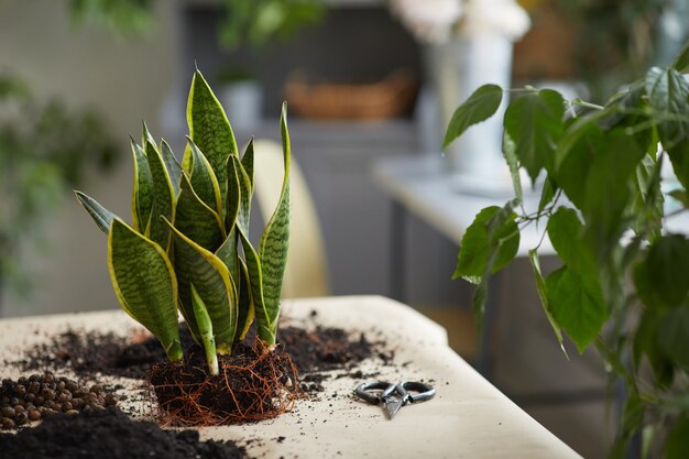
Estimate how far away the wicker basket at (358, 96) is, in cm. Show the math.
Opposite edges: (285, 98), (416, 93)
Actual span across the line of sight ~ 36.1 cm
Apparent span = sqrt((416 - 285)**2 + (98 - 93)**2) = 131 px
Focal length ~ 1460 px
Distance = focal length * actual span / apparent span = 1460 * 36.1 / 131 = 402.3 cm
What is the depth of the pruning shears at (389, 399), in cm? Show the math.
Opposite edges: (353, 392), (435, 393)
Actual span across the line of sight ~ 7.8 cm
Apparent span = sqrt((435 - 353)**2 + (393 - 392)**2) = 82 px
Distance = focal length * actual span / apparent span = 1460 * 7.8 / 82 = 138.9 cm
